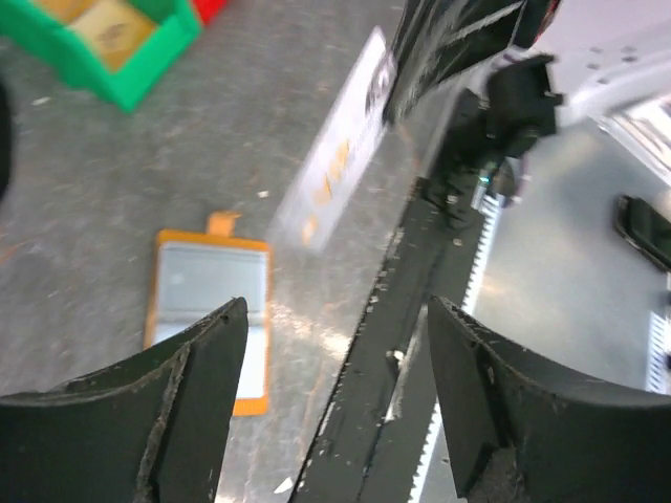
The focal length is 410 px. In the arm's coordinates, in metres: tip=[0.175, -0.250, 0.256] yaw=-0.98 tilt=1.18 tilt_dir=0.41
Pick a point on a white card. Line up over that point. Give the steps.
White card: at (348, 140)
Spot straight below the gripper: (231, 345)
Gap right in the picture ≈ 0.002 m
Gap up in the picture ≈ 0.065 m
Picture right, in the arm's axes = (cos(yaw), sin(yaw)) = (cos(-0.98), sin(-0.98)) = (0.557, -0.830)
Picture up, in the arm's axes = (-sin(yaw), cos(yaw)) = (0.830, 0.557)
Move = gap right × picture right + gap up × picture up = 0.002 × (0.557, -0.830) + 0.065 × (0.830, 0.557) = (0.055, 0.035) m
New position = tip + move = (0.175, -0.250) + (0.055, 0.035) = (0.230, -0.215) m
Length of the move = √(0.055² + 0.035²) = 0.065 m
Lined up already (within 0.02 m)? 0.065 ≥ 0.02, so no
